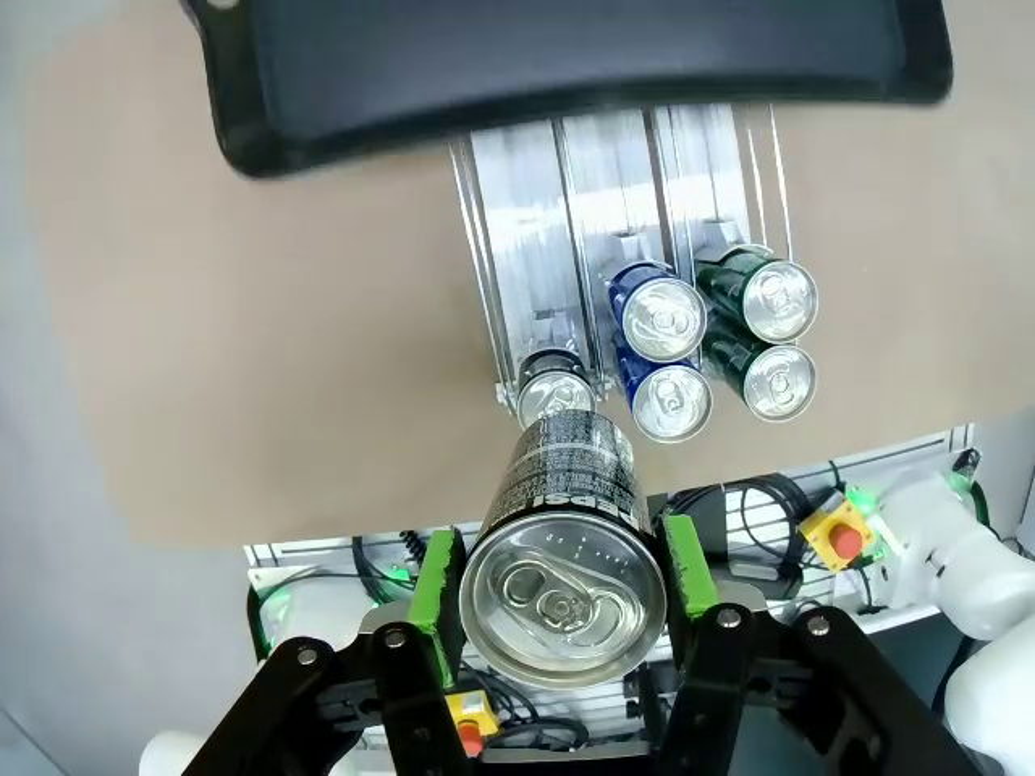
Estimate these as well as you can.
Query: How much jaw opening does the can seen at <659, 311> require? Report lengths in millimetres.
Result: 52mm
